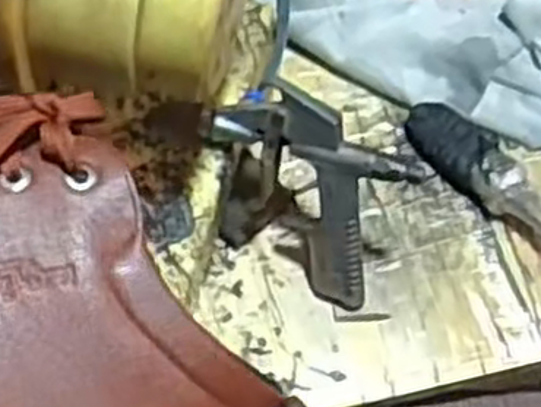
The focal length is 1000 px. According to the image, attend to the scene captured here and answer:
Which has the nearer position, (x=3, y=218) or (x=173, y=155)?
(x=3, y=218)

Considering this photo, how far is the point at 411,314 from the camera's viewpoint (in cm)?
54.0

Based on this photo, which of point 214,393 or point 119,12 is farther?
point 119,12

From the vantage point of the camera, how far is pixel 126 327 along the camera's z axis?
33.1 cm

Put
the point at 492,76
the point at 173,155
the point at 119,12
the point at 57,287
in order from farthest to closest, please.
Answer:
the point at 492,76 → the point at 173,155 → the point at 119,12 → the point at 57,287

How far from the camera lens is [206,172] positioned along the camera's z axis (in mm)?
502

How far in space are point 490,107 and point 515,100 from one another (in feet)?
0.057

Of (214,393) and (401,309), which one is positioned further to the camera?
(401,309)

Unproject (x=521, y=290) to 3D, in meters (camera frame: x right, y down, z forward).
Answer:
(0.135, 0.047, 0.550)

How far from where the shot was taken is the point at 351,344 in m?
0.528

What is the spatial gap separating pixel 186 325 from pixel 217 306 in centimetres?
19.2

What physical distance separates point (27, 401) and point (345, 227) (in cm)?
22.6

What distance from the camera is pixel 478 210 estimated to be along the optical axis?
56.5cm

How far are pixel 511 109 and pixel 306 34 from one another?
128 mm

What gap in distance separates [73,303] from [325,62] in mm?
316

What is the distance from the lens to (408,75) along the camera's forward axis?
0.600 metres

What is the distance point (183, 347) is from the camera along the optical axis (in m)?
0.338

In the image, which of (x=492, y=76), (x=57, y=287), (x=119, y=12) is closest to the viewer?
(x=57, y=287)

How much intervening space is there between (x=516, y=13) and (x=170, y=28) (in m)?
0.299

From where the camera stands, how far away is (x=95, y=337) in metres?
0.327

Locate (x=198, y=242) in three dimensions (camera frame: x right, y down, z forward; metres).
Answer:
(-0.035, 0.019, 0.486)

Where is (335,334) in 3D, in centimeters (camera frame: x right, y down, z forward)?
(3.4, 6.9, 53.0)

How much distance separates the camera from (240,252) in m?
0.545
